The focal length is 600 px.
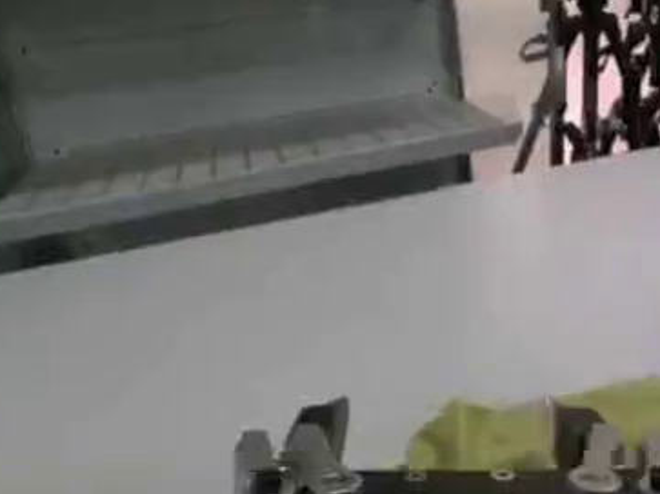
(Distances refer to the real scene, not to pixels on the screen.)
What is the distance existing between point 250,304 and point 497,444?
229 millimetres

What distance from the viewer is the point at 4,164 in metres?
1.19

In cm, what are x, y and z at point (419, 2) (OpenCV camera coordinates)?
(19.6, -52.9, 130.2)

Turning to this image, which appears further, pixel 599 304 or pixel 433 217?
pixel 433 217

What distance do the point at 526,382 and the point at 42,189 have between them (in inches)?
39.67

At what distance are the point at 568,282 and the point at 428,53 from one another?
106.3cm

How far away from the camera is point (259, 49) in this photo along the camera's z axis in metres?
1.28

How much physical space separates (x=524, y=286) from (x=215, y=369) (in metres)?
0.20

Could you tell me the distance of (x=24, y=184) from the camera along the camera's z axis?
3.748 feet

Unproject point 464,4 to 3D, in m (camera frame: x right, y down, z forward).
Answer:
(0.301, -0.539, 1.321)

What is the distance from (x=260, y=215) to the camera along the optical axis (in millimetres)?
1360

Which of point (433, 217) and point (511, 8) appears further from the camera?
point (511, 8)

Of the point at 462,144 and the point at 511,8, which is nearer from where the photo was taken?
the point at 462,144

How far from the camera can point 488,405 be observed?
28.2cm

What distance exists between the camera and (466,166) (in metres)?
1.39

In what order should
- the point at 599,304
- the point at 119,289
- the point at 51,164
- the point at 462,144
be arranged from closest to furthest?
the point at 599,304 → the point at 119,289 → the point at 462,144 → the point at 51,164

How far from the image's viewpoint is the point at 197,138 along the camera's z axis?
1257 mm

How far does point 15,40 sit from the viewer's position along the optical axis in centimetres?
121.3

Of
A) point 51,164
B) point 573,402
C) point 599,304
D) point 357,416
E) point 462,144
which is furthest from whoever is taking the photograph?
point 51,164

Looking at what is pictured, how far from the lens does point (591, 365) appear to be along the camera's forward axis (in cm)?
29.6

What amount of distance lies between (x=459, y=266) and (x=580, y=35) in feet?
3.20

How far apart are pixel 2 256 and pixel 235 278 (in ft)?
2.56

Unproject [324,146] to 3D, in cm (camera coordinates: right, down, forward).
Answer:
(-0.6, -17.8, 108.2)
